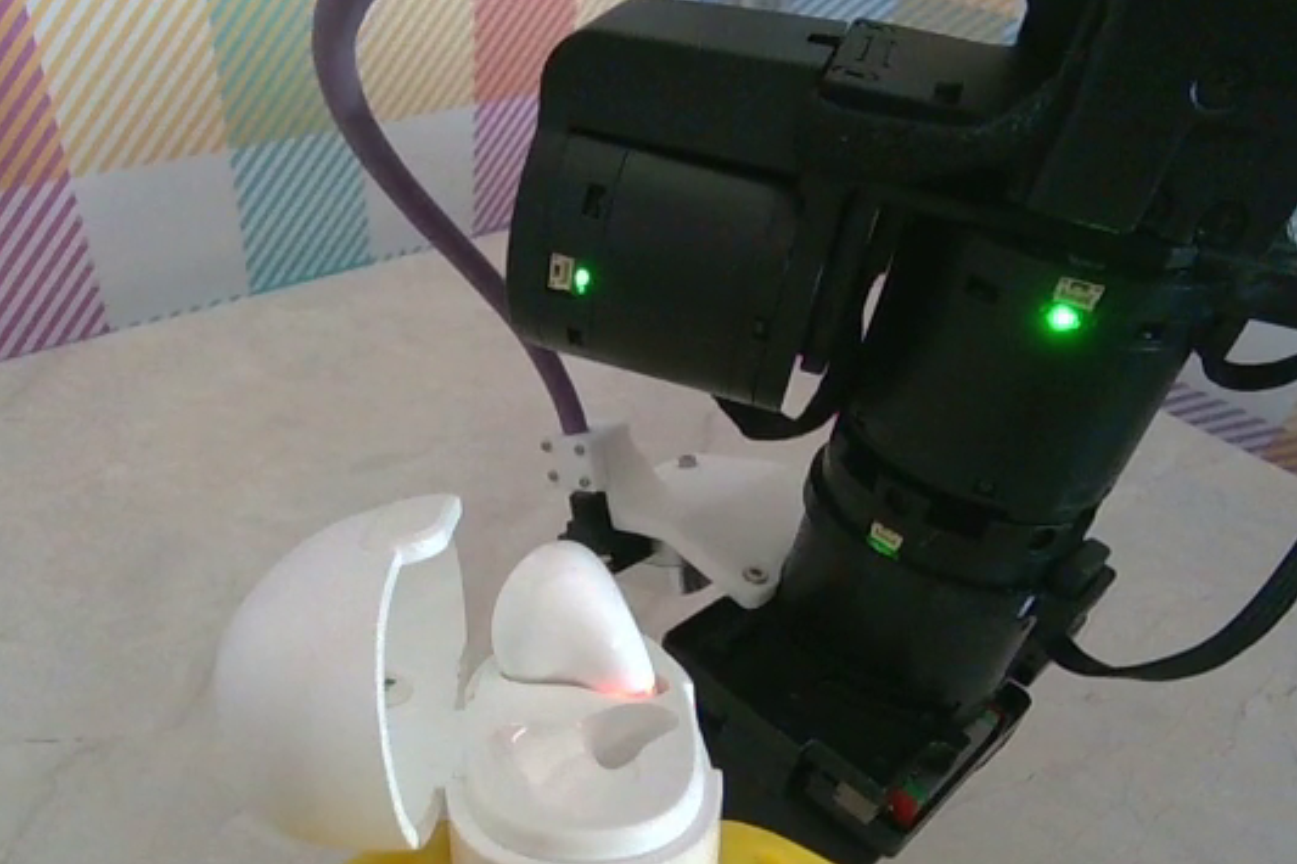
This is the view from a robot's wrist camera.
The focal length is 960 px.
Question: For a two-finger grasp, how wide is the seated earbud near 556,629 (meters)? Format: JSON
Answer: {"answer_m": 0.012}

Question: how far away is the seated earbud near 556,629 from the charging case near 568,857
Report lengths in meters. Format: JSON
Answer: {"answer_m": 0.024}

